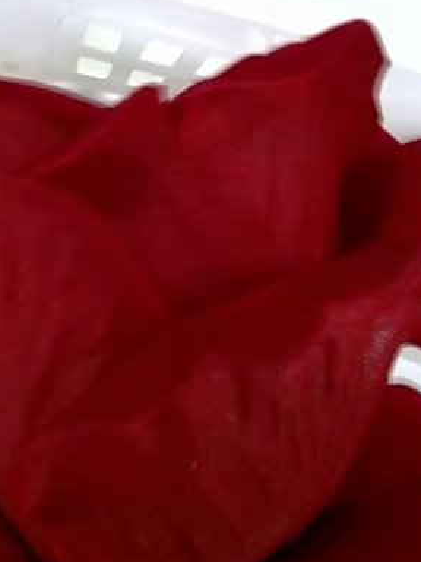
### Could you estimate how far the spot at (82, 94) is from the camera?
11.1 inches.

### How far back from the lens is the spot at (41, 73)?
10.4 inches.

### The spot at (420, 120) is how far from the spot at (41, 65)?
6.7 inches.

